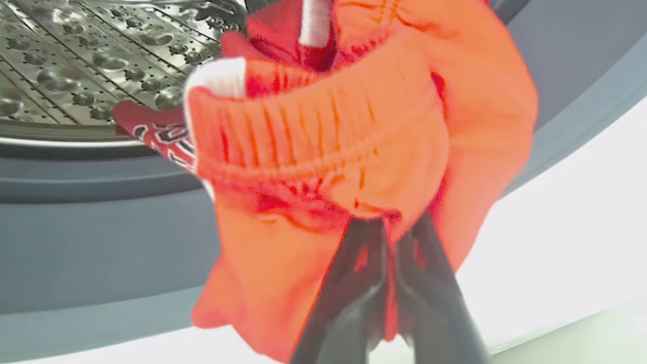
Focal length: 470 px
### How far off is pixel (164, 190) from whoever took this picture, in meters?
Somewhere near 0.210 meters.

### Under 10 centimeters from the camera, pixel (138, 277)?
no

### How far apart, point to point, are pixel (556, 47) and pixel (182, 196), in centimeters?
Roughly 16.7 centimeters.

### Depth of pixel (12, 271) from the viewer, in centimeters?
It's 15.9 centimeters away.

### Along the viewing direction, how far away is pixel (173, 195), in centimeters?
I'd estimate 21.0 centimeters.

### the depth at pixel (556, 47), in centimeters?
Depth: 17.9 centimeters.

